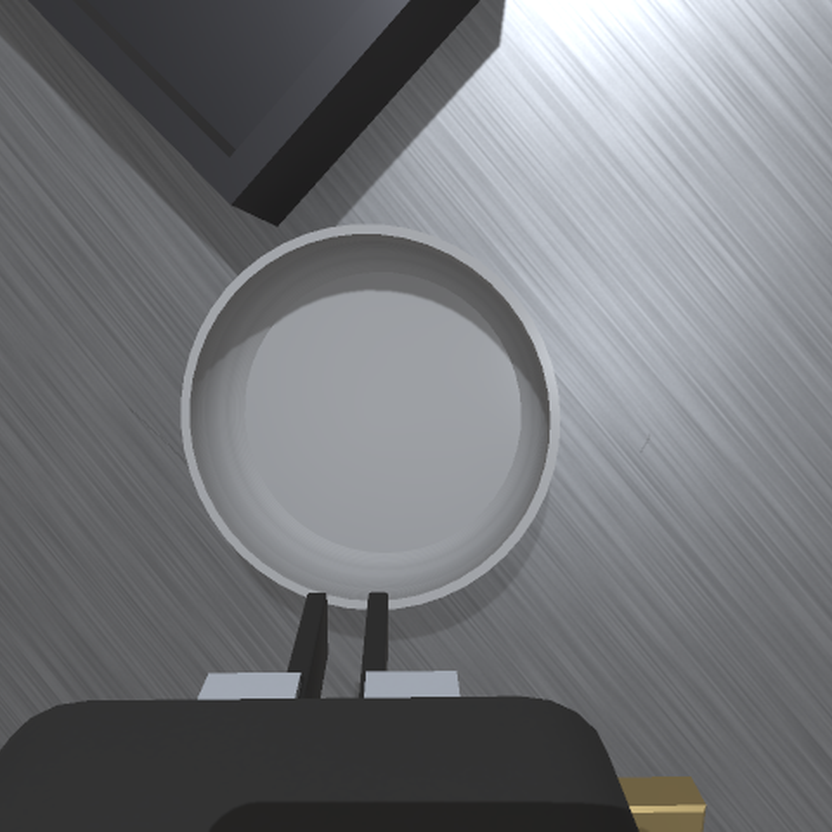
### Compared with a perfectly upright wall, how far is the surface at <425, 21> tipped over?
0°

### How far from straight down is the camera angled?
10°

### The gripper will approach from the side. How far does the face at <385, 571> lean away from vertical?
32°

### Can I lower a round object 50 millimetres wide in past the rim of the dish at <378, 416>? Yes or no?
yes

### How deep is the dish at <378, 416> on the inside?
18 millimetres

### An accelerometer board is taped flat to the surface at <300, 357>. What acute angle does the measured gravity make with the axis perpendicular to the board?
0°

